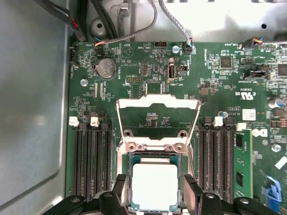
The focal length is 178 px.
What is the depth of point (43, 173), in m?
0.148
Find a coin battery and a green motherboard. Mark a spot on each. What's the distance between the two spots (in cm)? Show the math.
Coin battery: at (107, 68), depth: about 17.8 cm
Green motherboard: at (147, 58), depth: about 18.5 cm
Difference across the image: about 4.3 cm
Depth difference = 18.5 - 17.8 = 0.7 cm
Total distance = sqrt(difference across the image^2 + depth difference^2) = sqrt(4.3^2 + 0.7^2) = 4.4 cm
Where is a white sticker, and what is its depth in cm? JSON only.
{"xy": [248, 114], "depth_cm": 17.8}
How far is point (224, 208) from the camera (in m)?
0.104
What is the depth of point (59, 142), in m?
0.173
